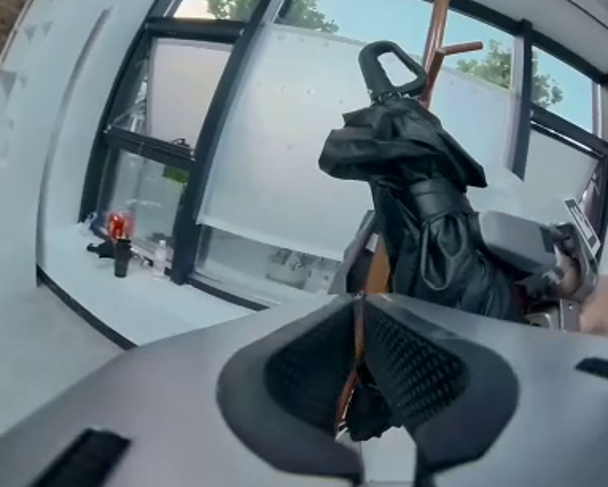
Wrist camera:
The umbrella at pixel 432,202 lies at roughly 13.0 centimetres from the camera.
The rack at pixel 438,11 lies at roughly 26.3 centimetres from the camera.
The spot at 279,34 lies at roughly 110.3 centimetres from the camera.
